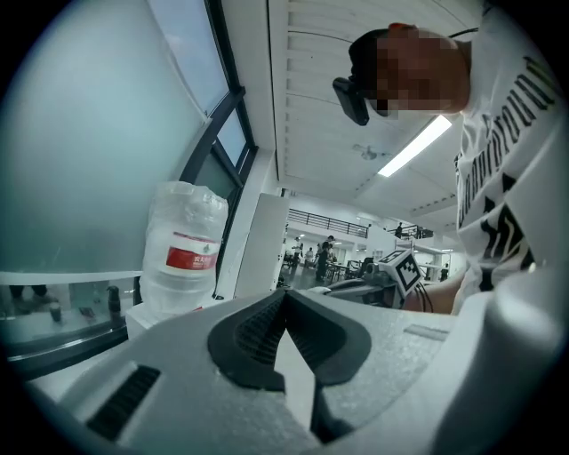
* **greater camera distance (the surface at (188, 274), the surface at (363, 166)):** The surface at (363, 166)
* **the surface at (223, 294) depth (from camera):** 1.5 m
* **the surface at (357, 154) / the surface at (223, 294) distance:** 2.9 m
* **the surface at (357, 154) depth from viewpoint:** 1.9 m
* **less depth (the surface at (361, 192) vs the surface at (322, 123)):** The surface at (322, 123)
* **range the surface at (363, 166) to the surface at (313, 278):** 3.2 m
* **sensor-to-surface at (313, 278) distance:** 3.8 m
